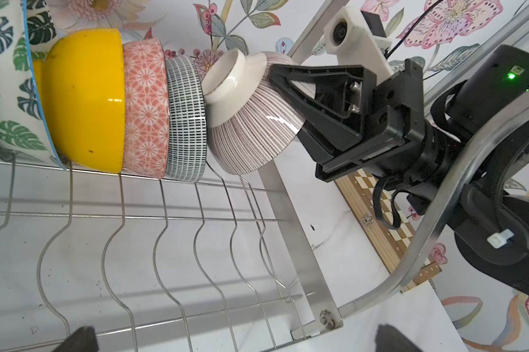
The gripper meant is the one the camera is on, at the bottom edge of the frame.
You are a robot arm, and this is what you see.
Prompt: Sideways move to line up with the lined bowl seen at x=248, y=116, please. Report lengths in cm. Number only. Use signs: + is right.
Response: 1.2

Prompt: How far is the lined bowl seen at x=248, y=116 beyond where the jaws currently end, along the gripper axis? Report lengths in cm. Number only.
Response: 15.7

Prompt: In the camera on the hand, the lined bowl seen at x=248, y=116 is how much up or down from the gripper center line? Report lengths in cm. Number only. Use signs: + is down.
Response: -3.0

